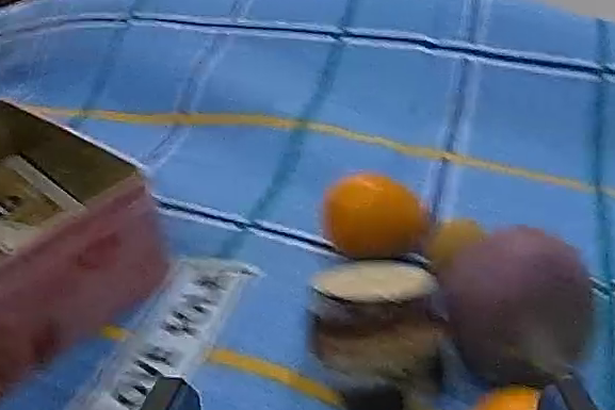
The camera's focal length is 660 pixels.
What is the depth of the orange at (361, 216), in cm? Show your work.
Physical size ~ 4.2 cm
Endpoints: (323, 216), (427, 216)
Apparent size = 427 - 323 = 104 px
Distance from the camera = focal length * physical size / apparent size = 660 * 4.2 / 104 = 26.7 cm
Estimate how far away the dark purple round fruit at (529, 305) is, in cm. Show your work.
Physical size ~ 4.5 cm
Endpoints: (448, 321), (592, 293)
Apparent size = sqrt((592 - 448)**2 + (321 - 293)**2) = 147 px
Distance from the camera = focal length * physical size / apparent size = 660 * 4.5 / 147 = 20.2 cm
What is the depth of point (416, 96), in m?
0.36
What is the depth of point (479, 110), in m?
0.35
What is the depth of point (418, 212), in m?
0.27
